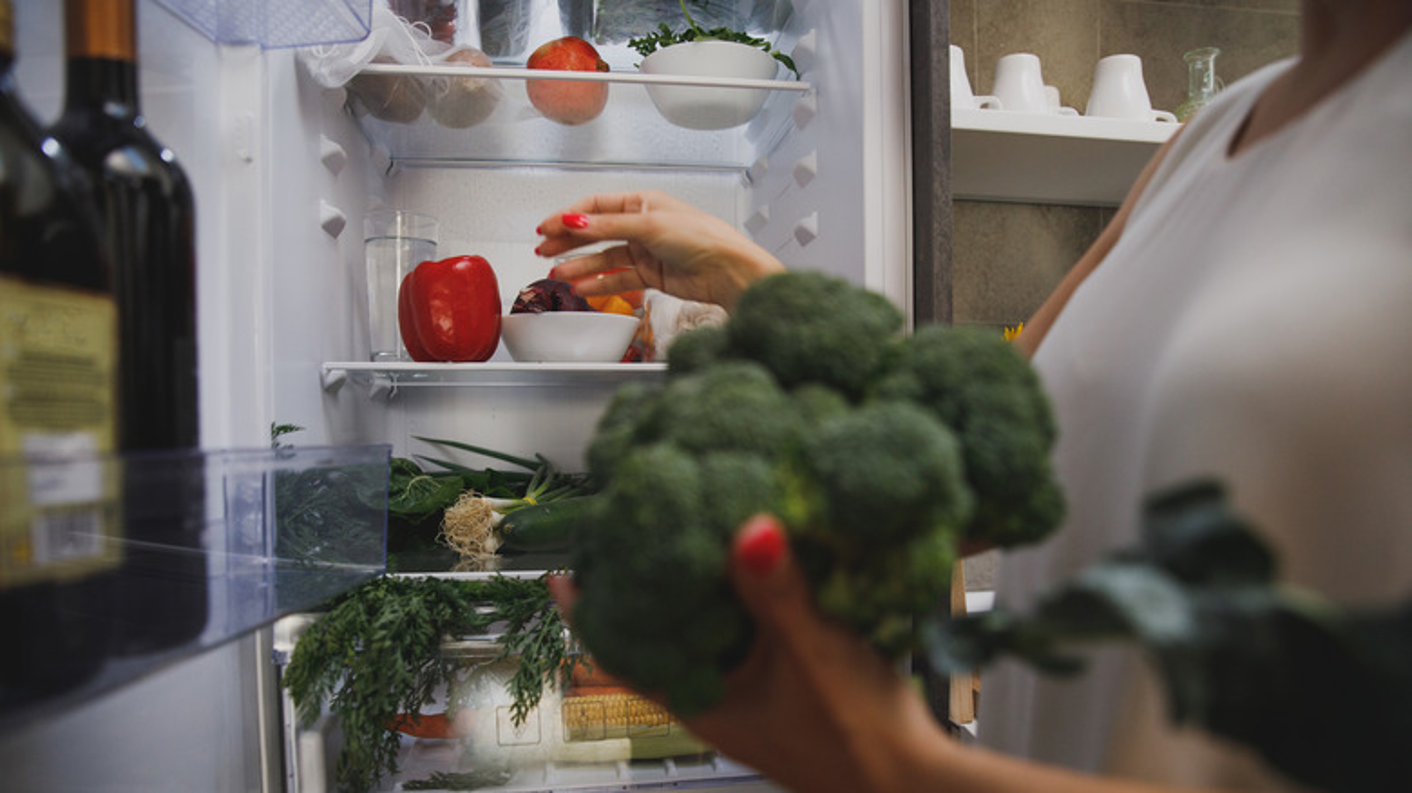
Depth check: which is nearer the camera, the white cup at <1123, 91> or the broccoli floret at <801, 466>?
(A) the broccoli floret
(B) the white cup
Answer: (A)
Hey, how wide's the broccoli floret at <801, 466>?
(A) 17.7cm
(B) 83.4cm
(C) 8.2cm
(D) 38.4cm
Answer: (A)
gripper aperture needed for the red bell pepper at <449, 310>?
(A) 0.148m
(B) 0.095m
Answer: (B)
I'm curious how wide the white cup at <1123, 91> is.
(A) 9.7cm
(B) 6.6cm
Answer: (A)
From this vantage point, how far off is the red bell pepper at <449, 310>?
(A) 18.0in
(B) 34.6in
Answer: (B)
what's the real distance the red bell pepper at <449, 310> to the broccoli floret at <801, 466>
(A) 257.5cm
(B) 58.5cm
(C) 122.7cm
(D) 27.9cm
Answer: (B)
